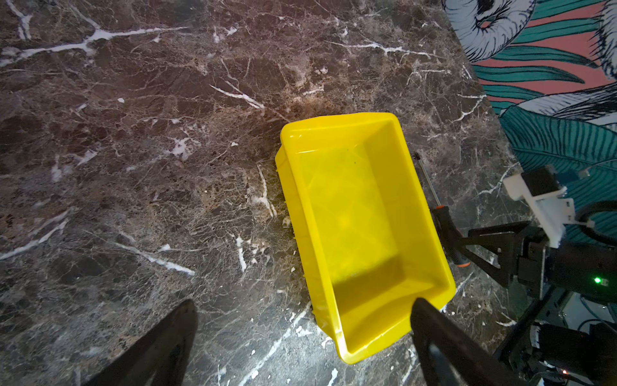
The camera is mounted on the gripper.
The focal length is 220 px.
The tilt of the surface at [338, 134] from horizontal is 89 degrees.
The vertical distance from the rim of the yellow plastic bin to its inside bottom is 73 mm.
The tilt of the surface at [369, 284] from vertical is 88 degrees.
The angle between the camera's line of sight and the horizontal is 65 degrees.
